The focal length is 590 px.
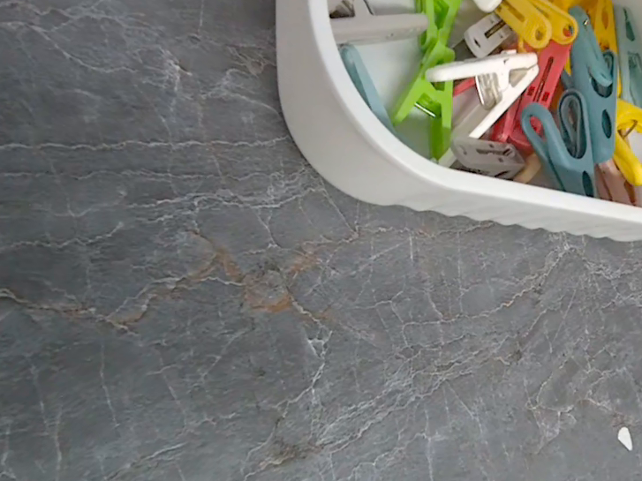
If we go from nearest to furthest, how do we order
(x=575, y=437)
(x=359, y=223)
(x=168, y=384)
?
(x=168, y=384) → (x=359, y=223) → (x=575, y=437)

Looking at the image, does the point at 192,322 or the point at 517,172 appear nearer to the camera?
the point at 192,322

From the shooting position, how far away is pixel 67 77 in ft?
0.68

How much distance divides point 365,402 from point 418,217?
0.07 m

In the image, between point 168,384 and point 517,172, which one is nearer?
point 168,384

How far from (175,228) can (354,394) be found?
0.08m

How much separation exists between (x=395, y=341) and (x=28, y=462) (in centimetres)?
12.2

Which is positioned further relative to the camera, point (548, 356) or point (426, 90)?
point (548, 356)

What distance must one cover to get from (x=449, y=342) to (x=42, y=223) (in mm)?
149

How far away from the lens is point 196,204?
0.701 ft

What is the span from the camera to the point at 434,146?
0.25 meters

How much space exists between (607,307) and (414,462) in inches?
5.38

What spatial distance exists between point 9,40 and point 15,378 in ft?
0.31

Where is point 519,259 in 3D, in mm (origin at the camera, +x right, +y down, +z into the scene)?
(96, 8, 268)

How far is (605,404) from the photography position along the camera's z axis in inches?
10.72

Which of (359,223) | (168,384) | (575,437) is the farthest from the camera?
(575,437)

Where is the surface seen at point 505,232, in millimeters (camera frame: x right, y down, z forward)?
(88, -4, 267)

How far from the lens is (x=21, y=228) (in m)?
0.19

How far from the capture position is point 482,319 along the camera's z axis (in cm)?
25.2

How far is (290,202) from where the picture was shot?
0.746 feet

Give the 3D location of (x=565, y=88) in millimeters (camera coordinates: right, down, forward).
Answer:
(118, -69, 269)

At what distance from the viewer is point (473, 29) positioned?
9.75 inches

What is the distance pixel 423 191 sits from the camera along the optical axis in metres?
0.19
